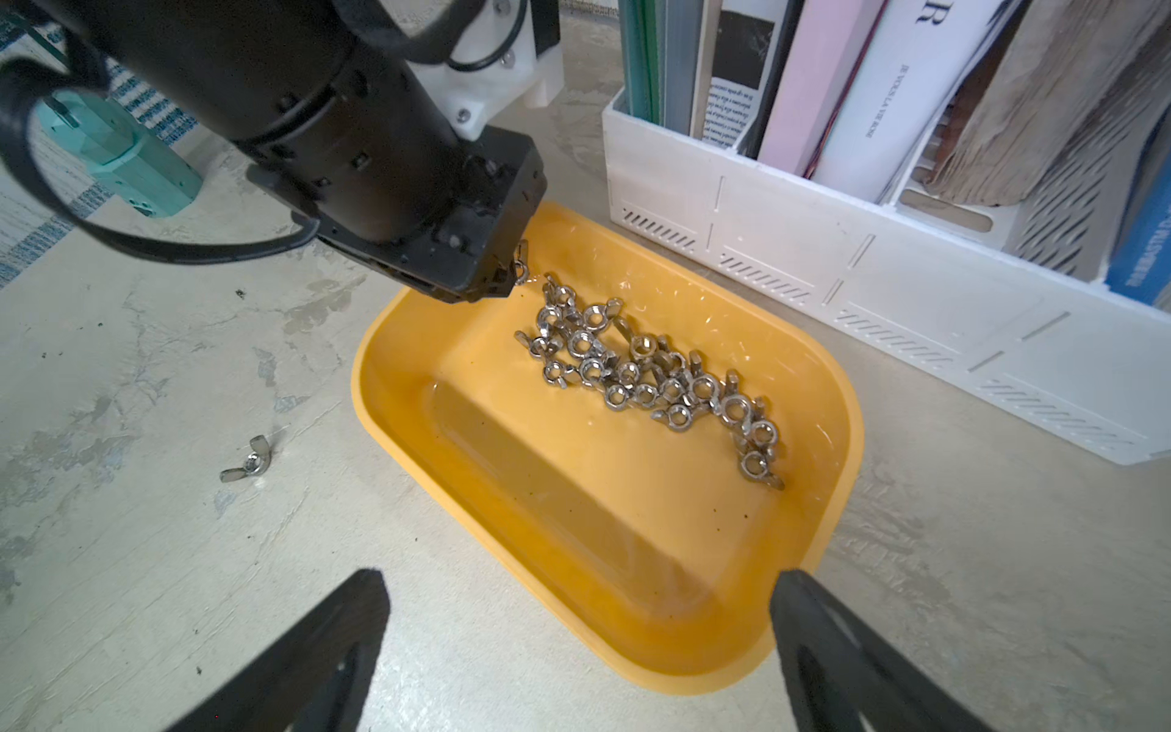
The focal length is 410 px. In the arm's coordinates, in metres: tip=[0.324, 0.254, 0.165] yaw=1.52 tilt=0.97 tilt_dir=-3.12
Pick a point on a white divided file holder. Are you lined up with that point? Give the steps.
White divided file holder: at (1034, 339)
Where the gripper would land, going straight down: (610, 600)
Gap right in the image ≈ 0.208 m
Gap up in the image ≈ 0.103 m
Image right, in the arm's axes = (cos(yaw), sin(yaw)) = (cos(1.52), sin(1.52)) = (0.051, 0.999)
Image up, in the arm's axes = (-sin(yaw), cos(yaw)) = (-0.999, 0.051)
Move = gap right · image right + gap up · image up = 0.208 · (0.051, 0.999) + 0.103 · (-0.999, 0.051) = (-0.092, 0.213) m
Goal = tip + move = (0.324, 0.254) + (-0.092, 0.213) = (0.232, 0.467) m
Length of the move = √((-0.092)² + 0.213²) = 0.232 m
Lined up (within 0.02 m)? 0.232 ≥ 0.02, so no
